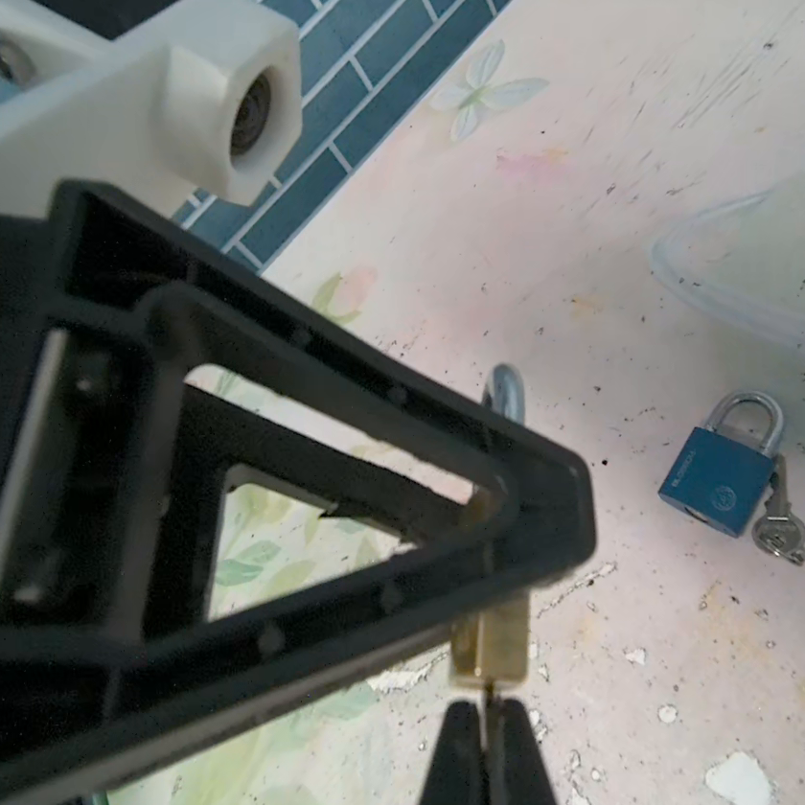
Query: To centre the blue padlock, which direction would be counterproductive to pan, left or right?
Result: left
Query: Which way should the blue padlock slide to reach the farther side edge of the photo, right or left?
Result: left
Query: If I poke the small silver key at [778, 531] on its right side, will it slide toward the centre of the photo?
Result: yes
